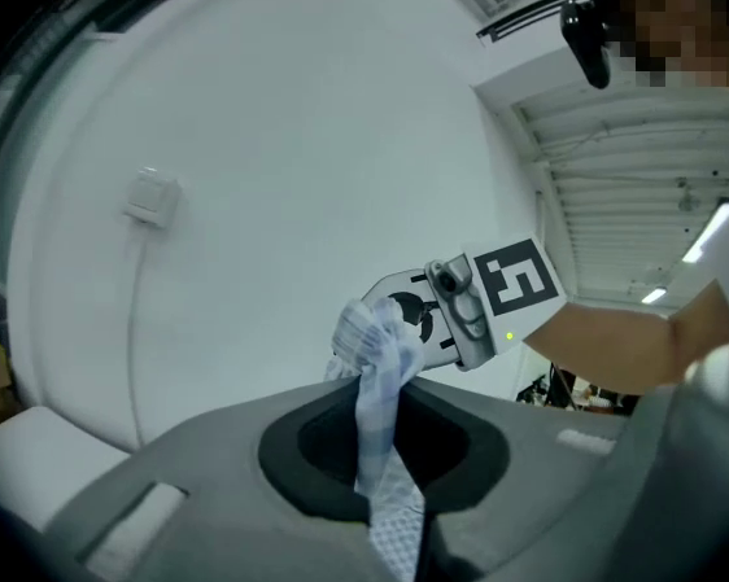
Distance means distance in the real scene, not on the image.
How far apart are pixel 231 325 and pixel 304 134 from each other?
431 millimetres

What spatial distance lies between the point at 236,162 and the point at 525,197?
1.662 metres

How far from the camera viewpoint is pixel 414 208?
1.735 ft

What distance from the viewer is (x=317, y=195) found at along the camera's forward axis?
0.393 m

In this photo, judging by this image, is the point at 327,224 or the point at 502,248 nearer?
the point at 502,248

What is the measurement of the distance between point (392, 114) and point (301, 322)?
2.056 ft

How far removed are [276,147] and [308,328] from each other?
392 millimetres

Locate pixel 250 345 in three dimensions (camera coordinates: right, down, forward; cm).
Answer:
(-22.7, 11.0, 36.3)

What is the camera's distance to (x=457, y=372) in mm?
734

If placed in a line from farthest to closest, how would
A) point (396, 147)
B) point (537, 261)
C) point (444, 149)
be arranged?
point (444, 149), point (396, 147), point (537, 261)

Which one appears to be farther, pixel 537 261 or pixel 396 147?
pixel 396 147

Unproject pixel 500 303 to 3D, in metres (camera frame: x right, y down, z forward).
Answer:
(0.100, 0.011, 0.126)

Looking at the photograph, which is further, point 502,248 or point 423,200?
point 423,200

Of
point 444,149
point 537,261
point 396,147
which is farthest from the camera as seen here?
point 444,149

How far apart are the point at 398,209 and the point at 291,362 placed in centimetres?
46.4

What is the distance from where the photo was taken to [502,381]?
103.9 centimetres

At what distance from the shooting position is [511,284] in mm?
124

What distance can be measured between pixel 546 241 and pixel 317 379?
2975 millimetres

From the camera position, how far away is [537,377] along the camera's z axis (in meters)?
2.416

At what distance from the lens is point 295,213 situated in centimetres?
37.6

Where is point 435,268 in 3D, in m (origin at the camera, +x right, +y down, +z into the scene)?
(0.066, -0.020, 0.174)

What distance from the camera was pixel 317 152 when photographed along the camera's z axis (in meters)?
0.376

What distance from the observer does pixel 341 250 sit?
437 mm
